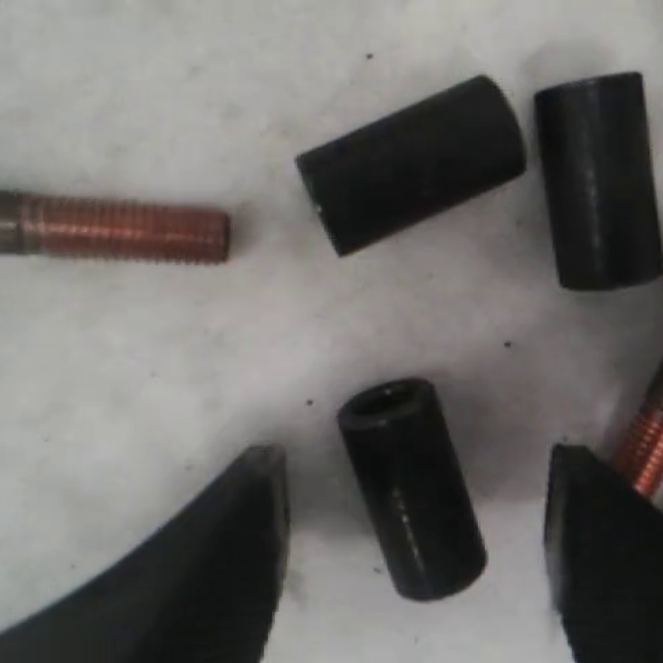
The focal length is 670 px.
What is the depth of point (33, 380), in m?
0.116
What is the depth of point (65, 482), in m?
0.120
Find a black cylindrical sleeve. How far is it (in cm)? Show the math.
Pixel: (410, 491)
Edges: (379, 386), (449, 595)
Size in pixels = sqrt((449 - 379)^2 + (595 - 386)^2) = 220 px
Physical size: about 3.8 cm
Depth = focal length * physical size / size in pixels = 670 * 3.8 / 220 = 11.6 cm
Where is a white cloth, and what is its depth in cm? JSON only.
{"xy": [111, 387], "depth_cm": 11.8}
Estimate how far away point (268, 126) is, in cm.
11.4
